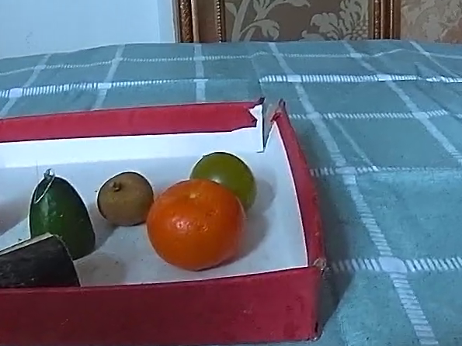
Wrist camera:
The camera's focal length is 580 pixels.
If the green fruit at (58, 212) were slid straight toward the orange at (196, 222), would it move right or left across the image?
Right
Pushing it away from the image centre, which direction does the green fruit at (58, 212) go: right or left?
Left
